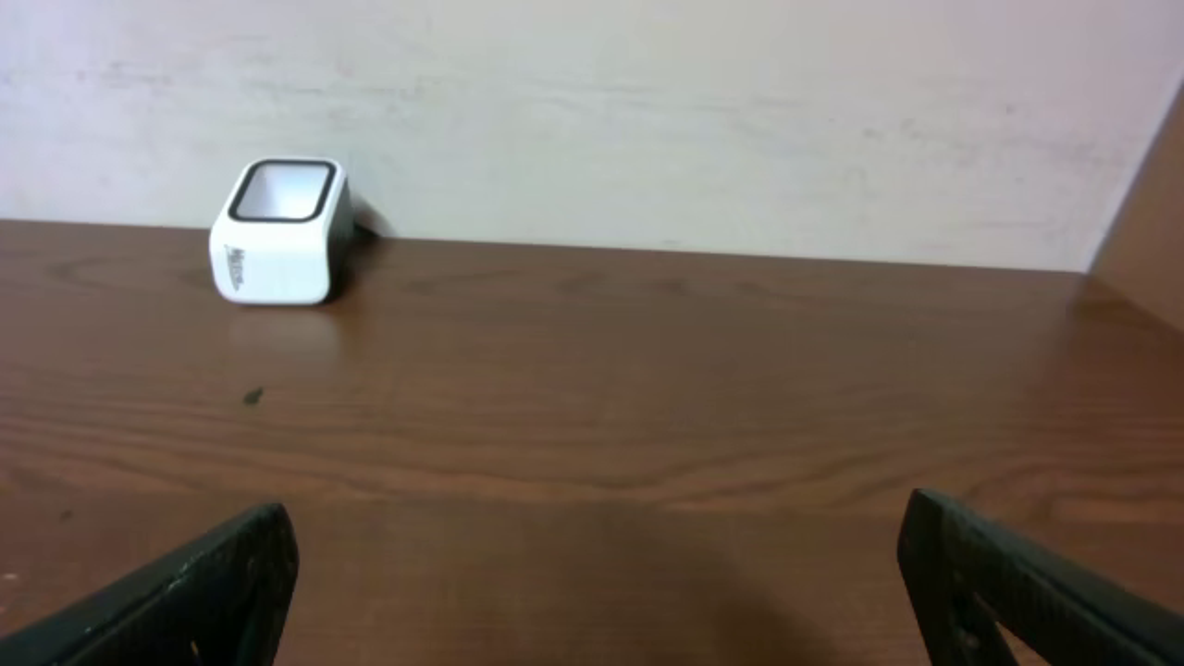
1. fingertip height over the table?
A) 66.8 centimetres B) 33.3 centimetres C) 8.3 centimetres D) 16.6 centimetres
D) 16.6 centimetres
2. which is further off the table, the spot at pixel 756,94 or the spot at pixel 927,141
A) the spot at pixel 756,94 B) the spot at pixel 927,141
A) the spot at pixel 756,94
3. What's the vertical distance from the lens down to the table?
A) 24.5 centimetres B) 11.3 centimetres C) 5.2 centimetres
A) 24.5 centimetres
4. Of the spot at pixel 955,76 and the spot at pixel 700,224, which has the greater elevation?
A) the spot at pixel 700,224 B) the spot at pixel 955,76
B) the spot at pixel 955,76
